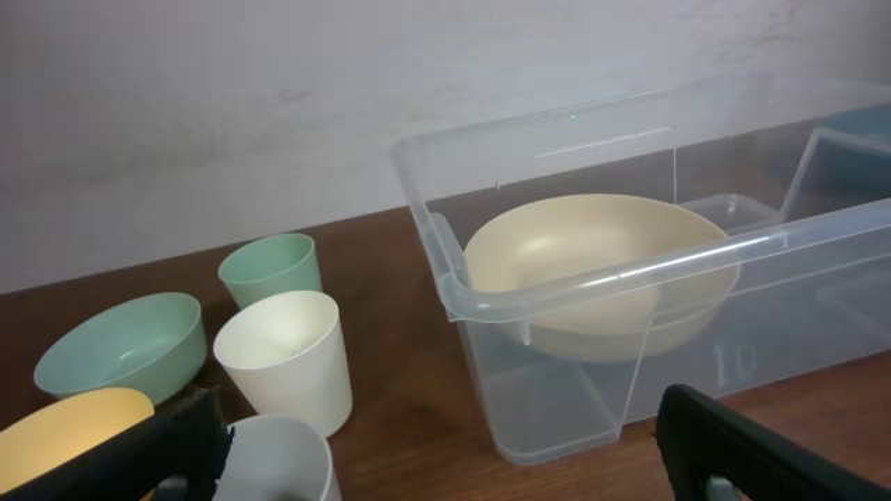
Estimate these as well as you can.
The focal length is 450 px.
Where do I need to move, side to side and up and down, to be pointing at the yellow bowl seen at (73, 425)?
25.2 cm left and 16.6 cm down, roughly.
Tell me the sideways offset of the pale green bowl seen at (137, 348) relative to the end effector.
For the pale green bowl seen at (137, 348): 28.6 cm left.
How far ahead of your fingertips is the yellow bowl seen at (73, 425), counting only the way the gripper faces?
14.8 cm along the approach axis.
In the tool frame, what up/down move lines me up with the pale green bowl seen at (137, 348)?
In the gripper frame, the vertical correction needed to align with the pale green bowl seen at (137, 348) is 19.1 cm down.
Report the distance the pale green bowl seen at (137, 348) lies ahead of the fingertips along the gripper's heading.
About 26.1 cm along the axis.
